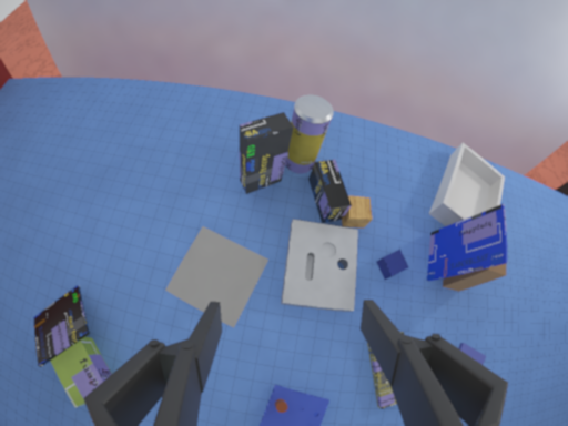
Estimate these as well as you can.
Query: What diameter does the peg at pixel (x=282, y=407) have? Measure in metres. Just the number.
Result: 0.015
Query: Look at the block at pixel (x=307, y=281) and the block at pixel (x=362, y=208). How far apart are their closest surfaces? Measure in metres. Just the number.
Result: 0.010
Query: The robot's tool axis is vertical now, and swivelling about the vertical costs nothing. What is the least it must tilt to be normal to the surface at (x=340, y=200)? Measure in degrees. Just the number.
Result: 1
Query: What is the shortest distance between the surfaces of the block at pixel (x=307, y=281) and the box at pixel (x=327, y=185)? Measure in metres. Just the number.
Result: 0.010
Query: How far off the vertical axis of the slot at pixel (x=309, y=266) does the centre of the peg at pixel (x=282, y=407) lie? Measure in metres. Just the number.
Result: 0.193
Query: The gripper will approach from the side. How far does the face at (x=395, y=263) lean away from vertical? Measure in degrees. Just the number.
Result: 90
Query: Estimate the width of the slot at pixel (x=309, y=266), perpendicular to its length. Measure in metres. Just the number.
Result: 0.011
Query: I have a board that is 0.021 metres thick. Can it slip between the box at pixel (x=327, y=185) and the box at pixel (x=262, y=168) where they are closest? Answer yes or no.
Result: Yes.
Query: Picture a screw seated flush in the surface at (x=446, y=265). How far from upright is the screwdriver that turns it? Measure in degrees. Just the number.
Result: 75
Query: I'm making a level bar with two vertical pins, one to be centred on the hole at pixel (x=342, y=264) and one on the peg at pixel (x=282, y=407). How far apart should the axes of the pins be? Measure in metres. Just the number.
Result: 0.212
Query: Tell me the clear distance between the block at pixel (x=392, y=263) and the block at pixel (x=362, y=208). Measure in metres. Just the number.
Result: 0.057
